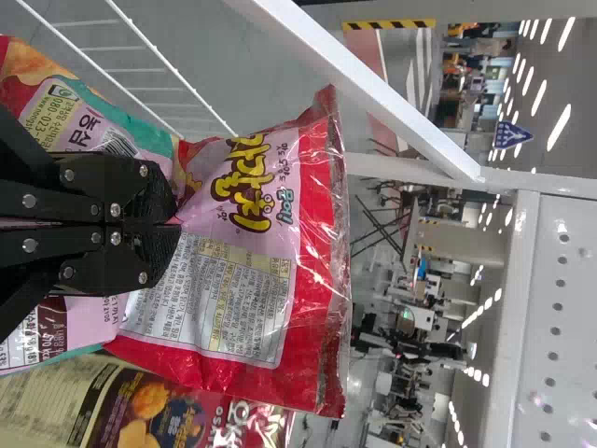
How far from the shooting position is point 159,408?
0.836 feet

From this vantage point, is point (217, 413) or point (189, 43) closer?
point (217, 413)

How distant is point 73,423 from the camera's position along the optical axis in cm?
24.8

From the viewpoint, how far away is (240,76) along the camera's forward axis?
2.051 m

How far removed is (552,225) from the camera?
0.804ft

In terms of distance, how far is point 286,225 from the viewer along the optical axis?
0.565 feet

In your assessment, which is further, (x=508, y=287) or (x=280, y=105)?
(x=280, y=105)

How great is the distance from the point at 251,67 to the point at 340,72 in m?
2.119

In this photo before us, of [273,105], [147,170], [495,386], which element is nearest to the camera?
[147,170]

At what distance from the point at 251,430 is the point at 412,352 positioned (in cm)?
393.8

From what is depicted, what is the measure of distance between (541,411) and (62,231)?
274 millimetres

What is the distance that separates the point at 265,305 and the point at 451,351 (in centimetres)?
401.4

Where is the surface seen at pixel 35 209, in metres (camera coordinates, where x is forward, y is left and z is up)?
(0.099, 0.072, 0.003)

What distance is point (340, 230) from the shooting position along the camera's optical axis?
0.177 metres

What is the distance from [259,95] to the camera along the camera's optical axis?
89.24 inches

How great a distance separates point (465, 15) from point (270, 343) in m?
3.155

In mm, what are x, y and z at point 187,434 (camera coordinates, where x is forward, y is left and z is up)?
(254, 80, -148)

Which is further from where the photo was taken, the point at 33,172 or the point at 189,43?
the point at 189,43

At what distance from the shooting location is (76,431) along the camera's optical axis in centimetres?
24.7

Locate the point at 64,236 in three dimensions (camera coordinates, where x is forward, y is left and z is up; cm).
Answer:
(10.9, 7.1, -0.4)

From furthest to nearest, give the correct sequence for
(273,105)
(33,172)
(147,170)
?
(273,105) > (147,170) > (33,172)

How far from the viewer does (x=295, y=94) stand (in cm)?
267.9

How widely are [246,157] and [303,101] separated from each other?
2782 millimetres
